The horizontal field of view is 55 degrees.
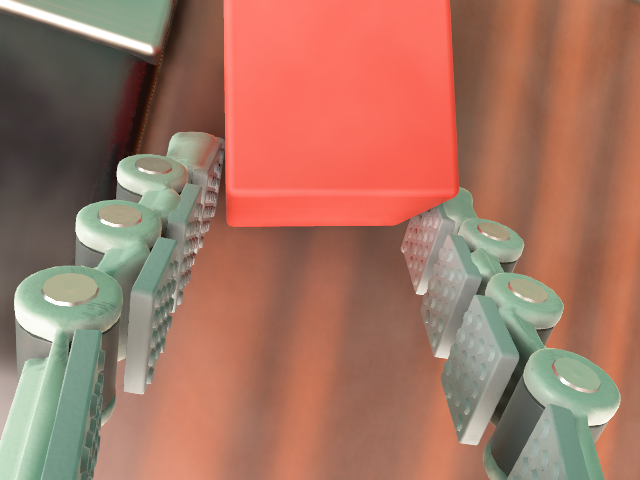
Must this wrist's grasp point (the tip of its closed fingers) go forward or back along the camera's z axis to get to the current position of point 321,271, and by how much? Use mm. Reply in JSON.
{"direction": "forward", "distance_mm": 32}

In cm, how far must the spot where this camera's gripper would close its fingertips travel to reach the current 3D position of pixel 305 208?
1.0

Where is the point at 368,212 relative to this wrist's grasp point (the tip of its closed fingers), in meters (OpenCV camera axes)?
(0.012, -0.004, 0.000)

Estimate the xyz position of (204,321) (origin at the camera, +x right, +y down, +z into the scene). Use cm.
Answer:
(-3.2, 2.3, 17.1)

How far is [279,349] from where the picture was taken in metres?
0.177

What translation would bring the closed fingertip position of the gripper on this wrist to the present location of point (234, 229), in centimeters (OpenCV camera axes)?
(-2.4, 0.0, 2.5)

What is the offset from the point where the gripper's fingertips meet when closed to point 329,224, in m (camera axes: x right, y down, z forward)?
(0.003, -0.001, 0.021)

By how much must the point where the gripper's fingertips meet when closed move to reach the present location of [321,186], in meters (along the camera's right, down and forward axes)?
(0.001, -0.008, -0.024)

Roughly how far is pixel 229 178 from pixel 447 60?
0.054 m

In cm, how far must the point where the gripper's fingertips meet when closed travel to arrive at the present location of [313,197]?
2.3

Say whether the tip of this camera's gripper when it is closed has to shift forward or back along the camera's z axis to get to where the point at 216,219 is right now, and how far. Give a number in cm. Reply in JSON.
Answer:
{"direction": "forward", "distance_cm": 2.3}

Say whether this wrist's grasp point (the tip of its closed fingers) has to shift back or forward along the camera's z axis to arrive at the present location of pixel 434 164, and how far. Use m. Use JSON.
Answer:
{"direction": "back", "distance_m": 0.020}

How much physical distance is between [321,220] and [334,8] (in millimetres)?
55

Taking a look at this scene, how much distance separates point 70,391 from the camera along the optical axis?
0.075 m

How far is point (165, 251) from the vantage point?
4.18 inches

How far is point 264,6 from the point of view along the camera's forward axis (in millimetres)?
128

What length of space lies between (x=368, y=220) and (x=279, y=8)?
0.199 ft

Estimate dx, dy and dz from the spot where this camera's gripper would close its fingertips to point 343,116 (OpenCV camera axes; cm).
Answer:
(0.6, -2.3, -2.1)

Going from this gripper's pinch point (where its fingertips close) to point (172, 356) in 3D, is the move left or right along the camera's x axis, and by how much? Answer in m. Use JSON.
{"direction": "left", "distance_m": 0.040}

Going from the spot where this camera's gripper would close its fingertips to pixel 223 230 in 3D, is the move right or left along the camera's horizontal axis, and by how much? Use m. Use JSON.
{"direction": "left", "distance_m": 0.027}
